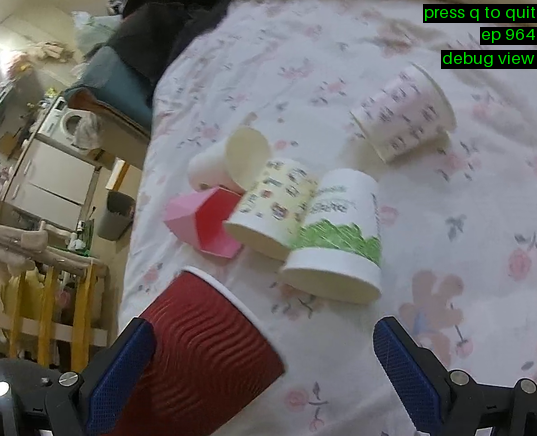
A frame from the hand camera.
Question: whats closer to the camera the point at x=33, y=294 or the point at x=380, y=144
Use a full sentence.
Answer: Depth-wise, of the point at x=33, y=294 and the point at x=380, y=144, the nearer is the point at x=380, y=144.

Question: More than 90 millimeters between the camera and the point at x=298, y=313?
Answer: Yep

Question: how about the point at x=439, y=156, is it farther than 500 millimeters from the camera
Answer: Nope

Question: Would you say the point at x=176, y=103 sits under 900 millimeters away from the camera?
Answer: Yep

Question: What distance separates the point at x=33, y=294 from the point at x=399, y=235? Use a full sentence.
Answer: The straight-line distance between the point at x=33, y=294 and the point at x=399, y=235 is 1995 millimeters.

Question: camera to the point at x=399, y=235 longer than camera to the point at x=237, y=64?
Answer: Nope

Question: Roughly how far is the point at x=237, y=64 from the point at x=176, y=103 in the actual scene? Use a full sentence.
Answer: The direct distance between the point at x=237, y=64 and the point at x=176, y=103 works out to 150 millimeters.

